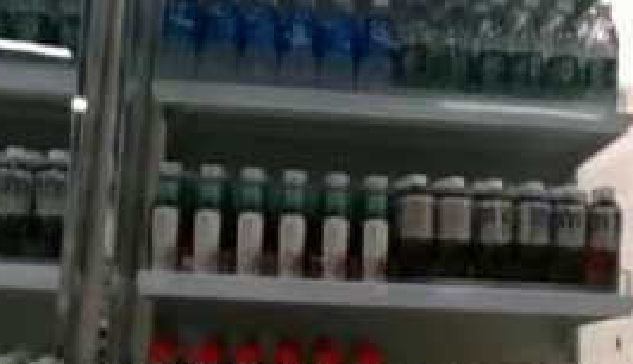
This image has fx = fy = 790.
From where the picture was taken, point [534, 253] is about 1389 millimetres away.
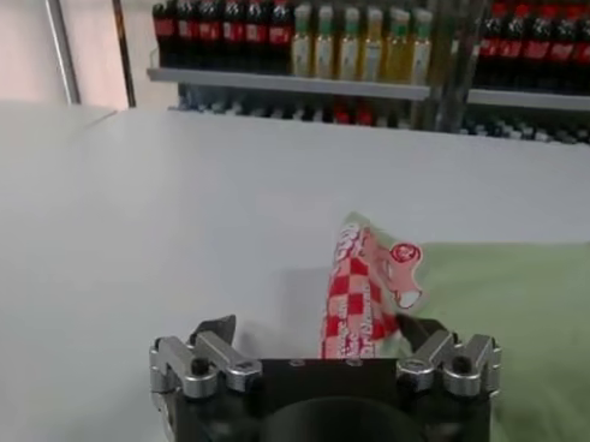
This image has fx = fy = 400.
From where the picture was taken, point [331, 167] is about 459 millimetres away.
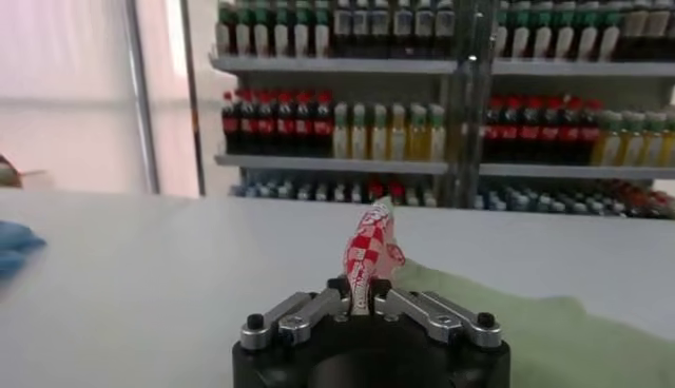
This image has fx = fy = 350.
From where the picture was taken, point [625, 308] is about 351 millimetres away.
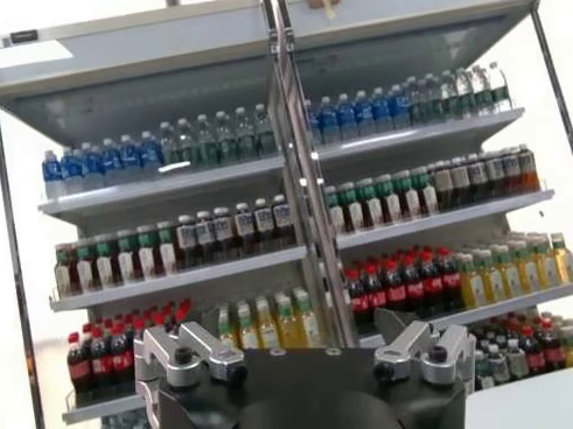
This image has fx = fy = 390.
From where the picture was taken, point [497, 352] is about 1350 millimetres away.
